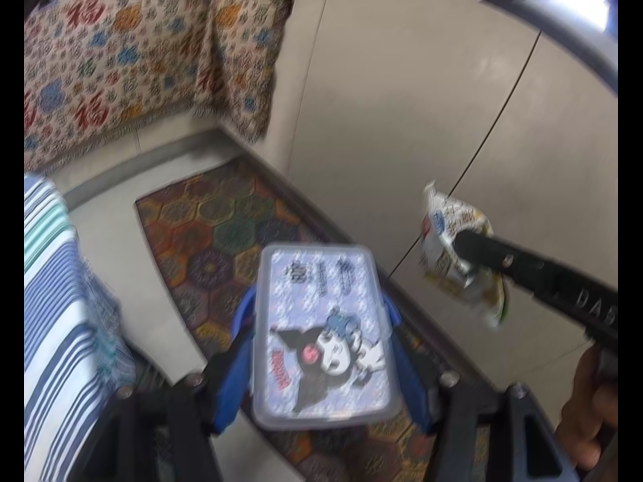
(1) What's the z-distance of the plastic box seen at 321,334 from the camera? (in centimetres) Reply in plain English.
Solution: The distance from the camera to the plastic box seen at 321,334 is 10 cm.
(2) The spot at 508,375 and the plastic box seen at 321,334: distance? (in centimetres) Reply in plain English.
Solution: The direct distance between the spot at 508,375 and the plastic box seen at 321,334 works out to 60 cm.
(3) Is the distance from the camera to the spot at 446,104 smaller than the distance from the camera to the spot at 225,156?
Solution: Yes.
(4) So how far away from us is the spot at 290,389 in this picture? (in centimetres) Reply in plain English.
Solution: The photo places the spot at 290,389 at a depth of 9 cm.
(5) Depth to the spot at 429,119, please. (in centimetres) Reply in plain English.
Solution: Looking through the camera, the spot at 429,119 is about 35 cm away.
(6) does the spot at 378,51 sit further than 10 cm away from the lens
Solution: Yes.
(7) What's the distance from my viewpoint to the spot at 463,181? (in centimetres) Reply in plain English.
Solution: The depth at the spot at 463,181 is 36 cm.
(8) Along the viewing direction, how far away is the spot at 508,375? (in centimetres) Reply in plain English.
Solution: The range from the camera to the spot at 508,375 is 40 cm.
